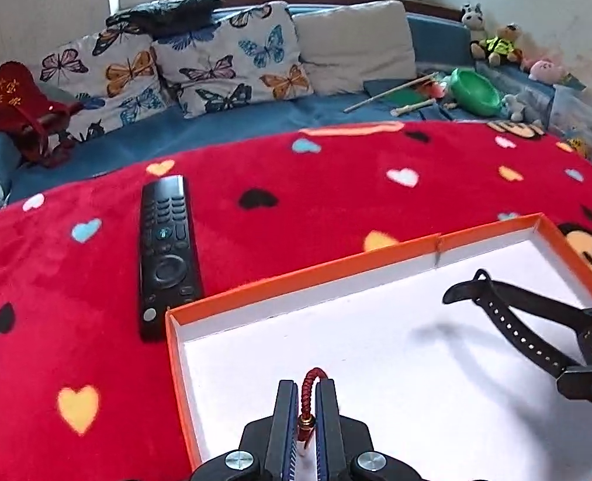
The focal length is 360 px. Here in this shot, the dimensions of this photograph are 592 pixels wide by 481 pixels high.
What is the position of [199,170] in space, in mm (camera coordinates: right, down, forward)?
(-95, -72, 346)

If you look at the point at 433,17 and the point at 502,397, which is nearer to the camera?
the point at 502,397

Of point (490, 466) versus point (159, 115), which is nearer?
point (490, 466)

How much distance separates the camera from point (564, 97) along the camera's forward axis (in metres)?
1.22

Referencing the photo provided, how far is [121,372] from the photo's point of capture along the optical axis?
0.19m

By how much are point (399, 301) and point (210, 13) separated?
1537 millimetres

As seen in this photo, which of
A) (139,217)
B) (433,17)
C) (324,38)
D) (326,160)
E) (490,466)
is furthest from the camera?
(433,17)

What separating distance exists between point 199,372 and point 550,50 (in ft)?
7.13

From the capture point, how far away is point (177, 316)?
0.19m

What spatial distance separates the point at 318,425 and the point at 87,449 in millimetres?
148

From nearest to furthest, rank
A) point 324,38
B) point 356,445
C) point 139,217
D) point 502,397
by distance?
point 356,445 < point 502,397 < point 139,217 < point 324,38

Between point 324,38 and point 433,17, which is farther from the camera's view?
point 433,17

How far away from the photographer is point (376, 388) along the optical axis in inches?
7.16

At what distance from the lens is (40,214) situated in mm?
306

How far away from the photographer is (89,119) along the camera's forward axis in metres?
1.20

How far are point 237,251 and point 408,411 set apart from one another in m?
0.16

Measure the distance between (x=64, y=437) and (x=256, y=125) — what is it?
3.795 feet

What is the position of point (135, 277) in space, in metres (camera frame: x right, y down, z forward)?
(-0.116, 0.024, 0.242)

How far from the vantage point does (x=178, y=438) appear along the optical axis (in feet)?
0.53

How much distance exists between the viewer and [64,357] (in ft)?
0.63

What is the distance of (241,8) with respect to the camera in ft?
4.59

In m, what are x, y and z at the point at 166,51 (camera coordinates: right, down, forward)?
(-0.530, -0.796, 1.272)

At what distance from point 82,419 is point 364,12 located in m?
1.77
